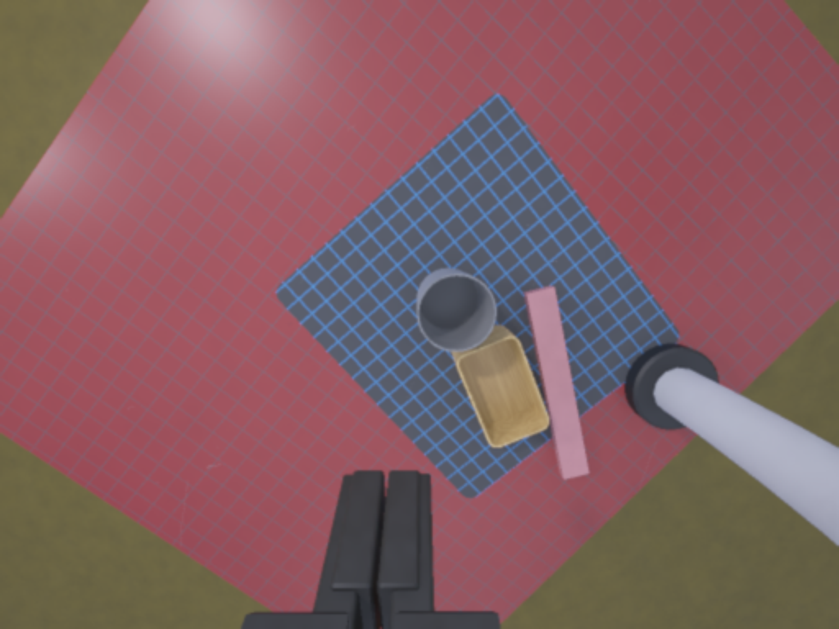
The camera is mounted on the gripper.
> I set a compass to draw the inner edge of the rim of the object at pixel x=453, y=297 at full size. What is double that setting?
6 centimetres.
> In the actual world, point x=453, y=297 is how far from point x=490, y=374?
9 centimetres.
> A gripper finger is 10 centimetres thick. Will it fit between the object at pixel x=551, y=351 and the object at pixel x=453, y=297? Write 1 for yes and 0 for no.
0
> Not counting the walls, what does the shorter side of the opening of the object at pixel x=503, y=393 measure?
6 centimetres.
